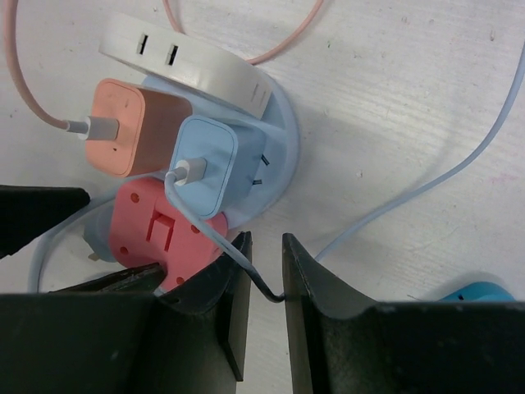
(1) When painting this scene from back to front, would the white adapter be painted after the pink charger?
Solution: yes
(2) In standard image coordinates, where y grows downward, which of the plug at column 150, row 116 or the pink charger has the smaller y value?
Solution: the plug
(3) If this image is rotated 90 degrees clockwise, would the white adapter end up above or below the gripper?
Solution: above
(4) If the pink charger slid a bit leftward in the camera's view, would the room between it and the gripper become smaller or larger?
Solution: larger
